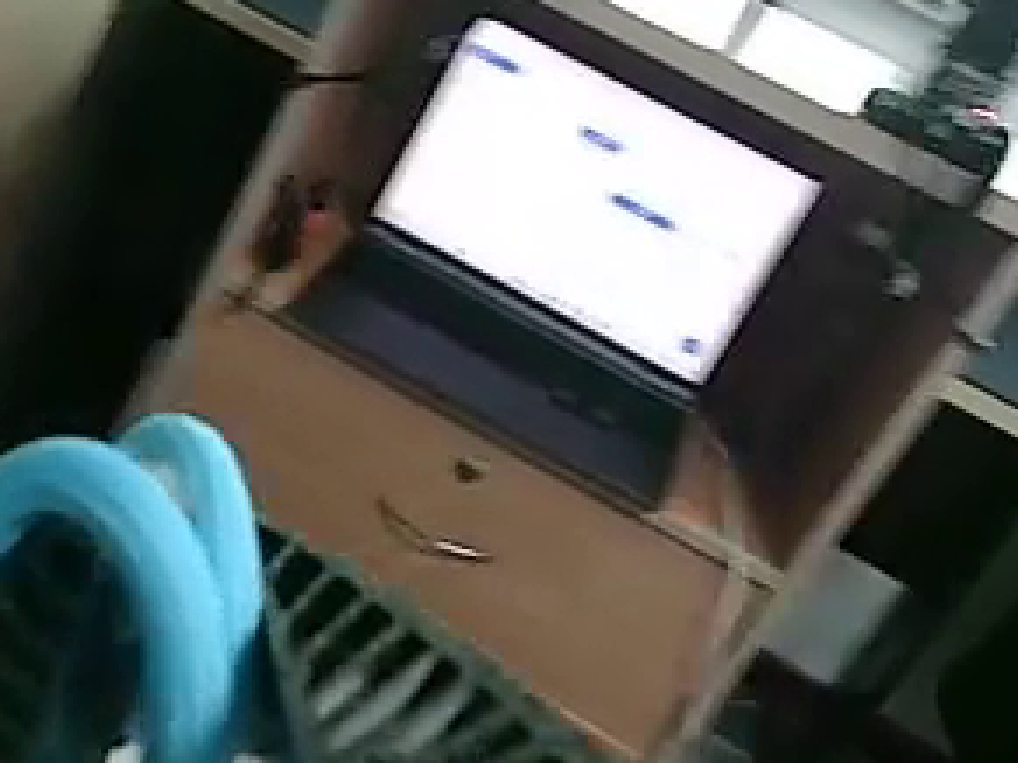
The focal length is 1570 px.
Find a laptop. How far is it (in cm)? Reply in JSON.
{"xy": [557, 264], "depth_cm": 143.3}
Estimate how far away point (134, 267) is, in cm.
200.1
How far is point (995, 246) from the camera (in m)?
1.155
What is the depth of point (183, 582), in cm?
12.1
